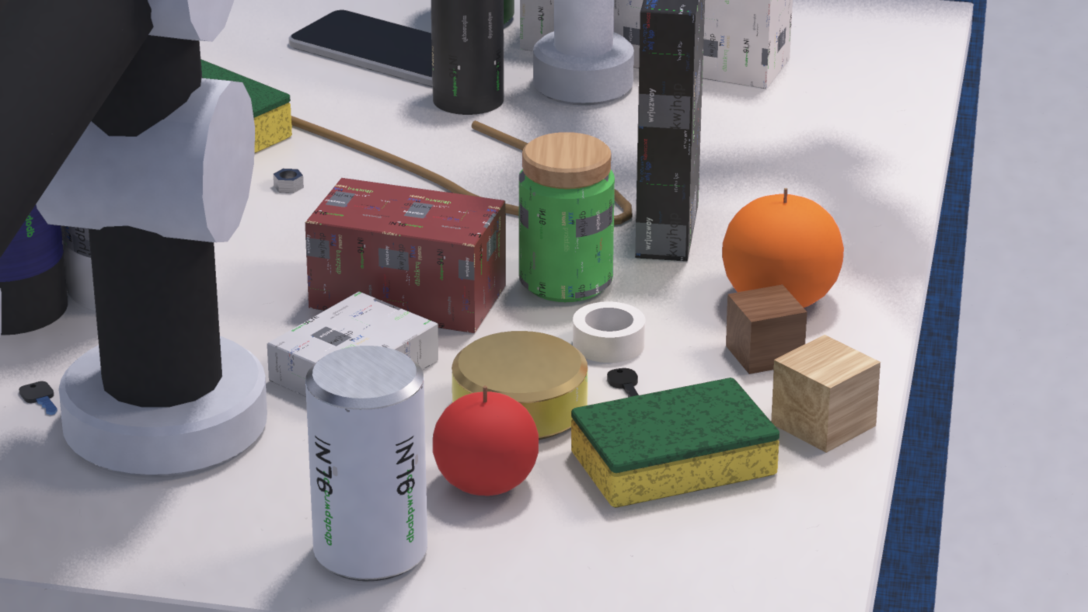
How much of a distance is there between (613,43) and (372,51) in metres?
0.197

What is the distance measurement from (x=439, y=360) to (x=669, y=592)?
0.968ft

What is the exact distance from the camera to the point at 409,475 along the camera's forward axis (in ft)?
5.126

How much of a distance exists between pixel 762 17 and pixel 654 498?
600 millimetres

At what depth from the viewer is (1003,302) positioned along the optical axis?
3653 mm

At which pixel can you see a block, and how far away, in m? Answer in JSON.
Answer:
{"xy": [764, 326], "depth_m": 1.778}

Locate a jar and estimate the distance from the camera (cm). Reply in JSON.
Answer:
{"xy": [566, 217], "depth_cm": 183.6}

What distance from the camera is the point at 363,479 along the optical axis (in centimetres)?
155.0

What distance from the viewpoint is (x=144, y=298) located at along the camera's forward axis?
165.1 centimetres

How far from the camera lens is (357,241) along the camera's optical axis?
6.001 ft

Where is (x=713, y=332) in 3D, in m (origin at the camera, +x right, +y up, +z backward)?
(0.112, -0.018, -1.839)

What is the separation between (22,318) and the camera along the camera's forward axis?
183.1 centimetres

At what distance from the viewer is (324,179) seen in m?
2.034

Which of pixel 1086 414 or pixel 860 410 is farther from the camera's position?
pixel 1086 414

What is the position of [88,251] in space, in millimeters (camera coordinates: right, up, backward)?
(-301, 36, -1842)

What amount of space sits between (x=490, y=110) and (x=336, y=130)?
121 mm

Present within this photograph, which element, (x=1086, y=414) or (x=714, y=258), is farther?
(x=1086, y=414)

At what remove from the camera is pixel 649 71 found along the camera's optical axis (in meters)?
1.858

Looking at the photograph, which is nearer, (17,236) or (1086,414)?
(17,236)
